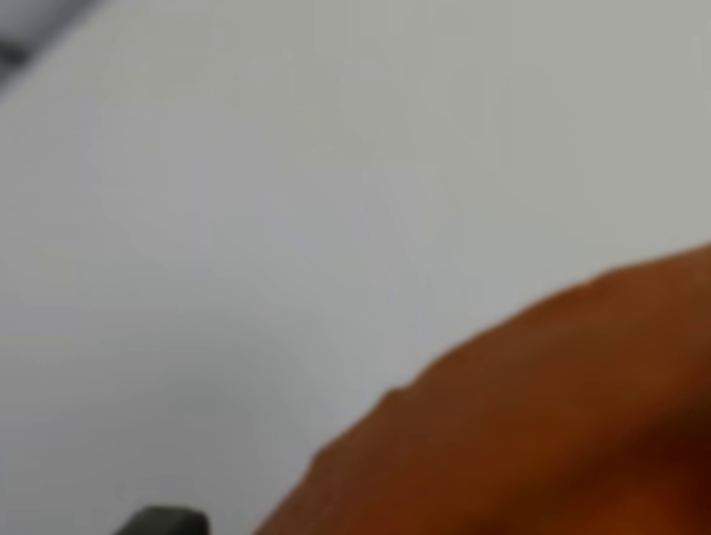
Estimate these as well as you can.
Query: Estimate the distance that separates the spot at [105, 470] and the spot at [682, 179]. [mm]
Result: ~119 mm
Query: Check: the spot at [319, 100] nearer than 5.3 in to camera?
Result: No.
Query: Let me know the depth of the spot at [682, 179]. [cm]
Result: Its depth is about 22.0 cm.
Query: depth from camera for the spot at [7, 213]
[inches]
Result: Approximately 10.1 in.
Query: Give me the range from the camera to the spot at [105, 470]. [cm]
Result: The spot at [105, 470] sits about 24.8 cm away.
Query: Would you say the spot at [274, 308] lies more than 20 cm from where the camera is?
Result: Yes.
